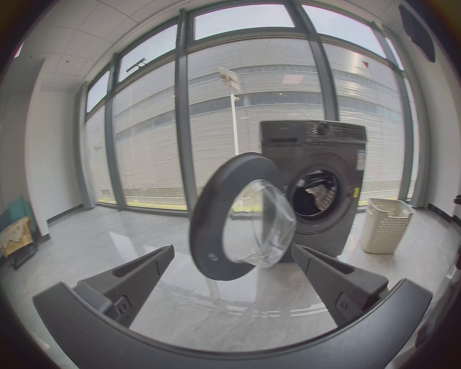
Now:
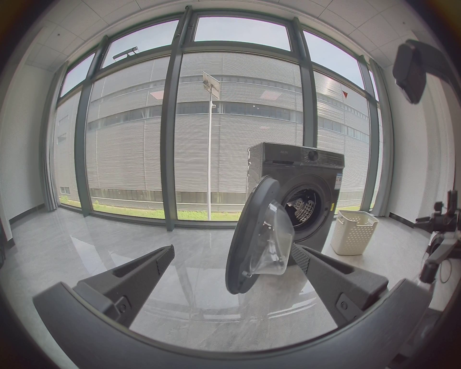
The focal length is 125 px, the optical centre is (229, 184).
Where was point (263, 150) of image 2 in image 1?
[261, 130]
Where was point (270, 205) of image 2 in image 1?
[252, 184]
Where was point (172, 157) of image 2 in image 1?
[189, 155]
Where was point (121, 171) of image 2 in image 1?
[148, 169]
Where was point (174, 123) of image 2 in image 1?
[189, 123]
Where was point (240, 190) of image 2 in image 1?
hidden
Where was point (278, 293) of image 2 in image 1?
[285, 291]
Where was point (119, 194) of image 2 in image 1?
[148, 190]
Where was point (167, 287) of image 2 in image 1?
[178, 270]
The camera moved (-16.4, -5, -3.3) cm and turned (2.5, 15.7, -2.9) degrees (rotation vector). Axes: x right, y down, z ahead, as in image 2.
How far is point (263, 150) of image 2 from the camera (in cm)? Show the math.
In image 1: (261, 130)
Lens distortion: small
Without the rotation = (261, 130) rotated by (-2.5, -15.7, 2.9) degrees = (228, 139)
Parallax in x = 228 - 263 = -35 px
Pixels from centre = 228 - 229 = -1 px
Depth = (focal length · move right - pixels from centre · move ahead) / parallax = (125 · (-16.4) - (-1) · (-3.3)) / (-35) = (-2050 - 3.3) / (-35) = -2053.3 / (-35) = 58.7 cm
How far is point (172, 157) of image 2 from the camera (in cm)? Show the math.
In image 1: (189, 155)
Lens distortion: too large to triangulate
Depth by eye ≈ 114.7 cm
